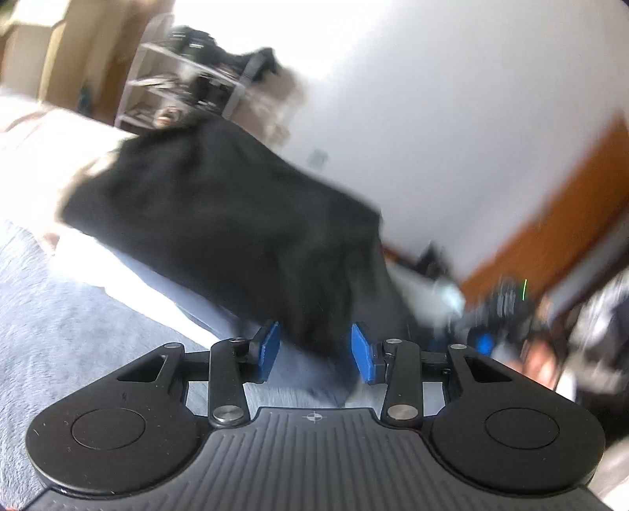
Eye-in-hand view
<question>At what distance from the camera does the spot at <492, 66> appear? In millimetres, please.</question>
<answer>~986 mm</answer>
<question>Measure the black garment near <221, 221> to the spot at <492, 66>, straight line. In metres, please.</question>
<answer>~1.470 m</answer>
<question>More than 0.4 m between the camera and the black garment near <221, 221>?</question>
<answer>no</answer>
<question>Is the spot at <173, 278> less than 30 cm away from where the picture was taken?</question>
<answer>yes</answer>
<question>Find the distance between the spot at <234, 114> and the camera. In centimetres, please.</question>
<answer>~113.5 cm</answer>
